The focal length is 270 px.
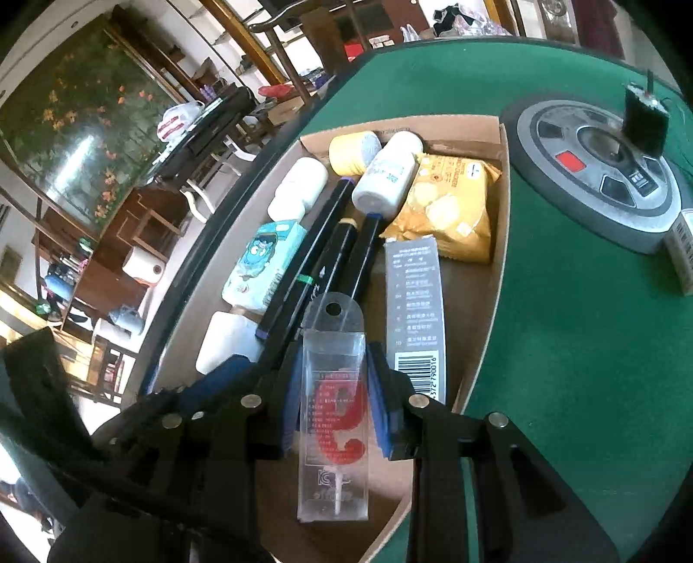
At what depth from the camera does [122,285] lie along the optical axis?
1900 mm

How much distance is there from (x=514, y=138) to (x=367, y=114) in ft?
0.626

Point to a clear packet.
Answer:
(334,412)

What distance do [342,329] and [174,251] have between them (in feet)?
8.339

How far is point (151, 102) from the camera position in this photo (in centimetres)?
180.8

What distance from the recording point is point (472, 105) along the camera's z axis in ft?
0.699

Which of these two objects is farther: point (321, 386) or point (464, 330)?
point (464, 330)

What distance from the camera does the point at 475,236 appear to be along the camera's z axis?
12.9 centimetres

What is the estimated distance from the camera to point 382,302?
0.516 ft

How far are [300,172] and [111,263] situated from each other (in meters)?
2.541

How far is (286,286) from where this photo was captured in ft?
0.589

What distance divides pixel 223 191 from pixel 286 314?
2324 mm

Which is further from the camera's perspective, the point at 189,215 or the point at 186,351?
the point at 189,215

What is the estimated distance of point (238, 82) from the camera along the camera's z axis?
2.096 metres

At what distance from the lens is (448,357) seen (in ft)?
0.409

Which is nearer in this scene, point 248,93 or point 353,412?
point 353,412

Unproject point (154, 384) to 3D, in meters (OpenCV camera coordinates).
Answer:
(-0.150, 0.083, 0.177)

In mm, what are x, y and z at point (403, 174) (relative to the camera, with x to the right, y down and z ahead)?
(47, -75, 165)
